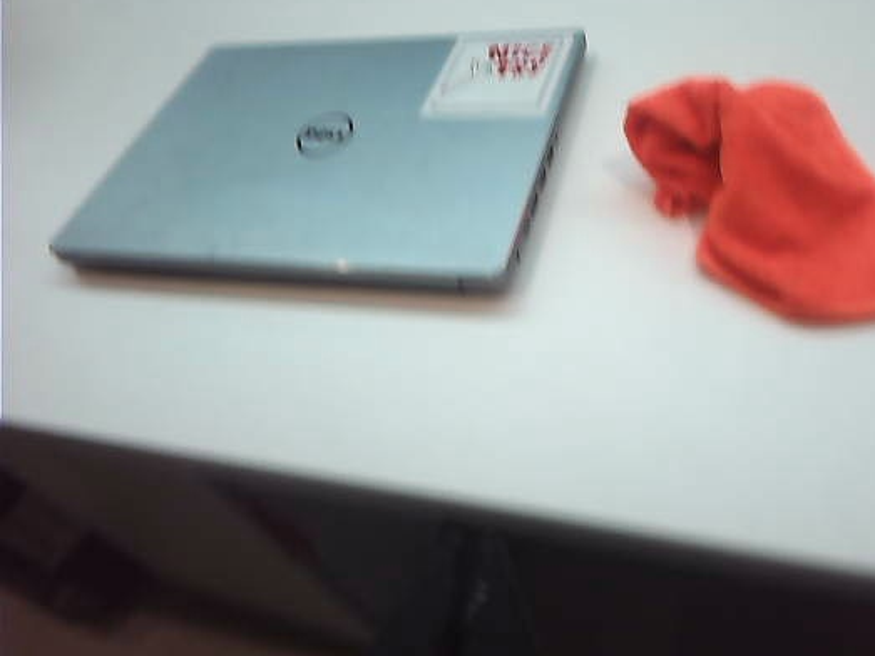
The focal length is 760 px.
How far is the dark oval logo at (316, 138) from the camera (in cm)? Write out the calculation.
True size ~ 4.2 cm
Endpoints: (297, 148), (352, 121)
Size in the image = sqrt((352 - 297)**2 + (148 - 121)**2) = 61 px
Depth = focal length * true size / size in the image = 760 * 4.2 / 61 = 52.3 cm
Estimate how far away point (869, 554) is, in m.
0.297
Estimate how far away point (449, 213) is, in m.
0.444
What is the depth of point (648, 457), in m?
0.340
